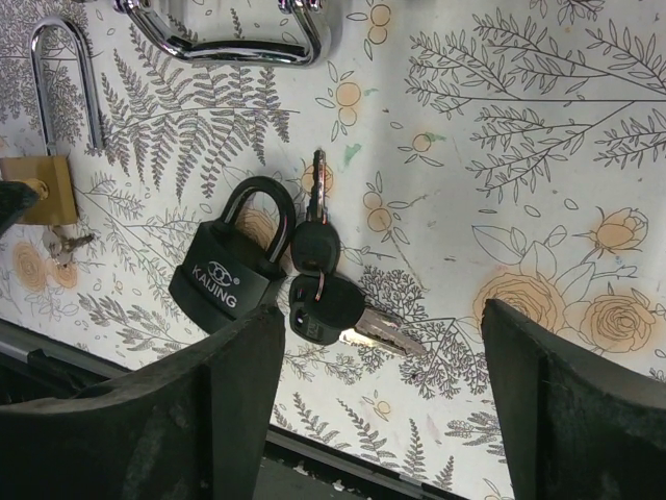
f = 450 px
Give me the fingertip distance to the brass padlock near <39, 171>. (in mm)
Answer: Around 274 millimetres
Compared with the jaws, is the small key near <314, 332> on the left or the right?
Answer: Left
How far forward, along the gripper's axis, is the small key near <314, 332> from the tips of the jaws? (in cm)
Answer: Around 3.8 centimetres
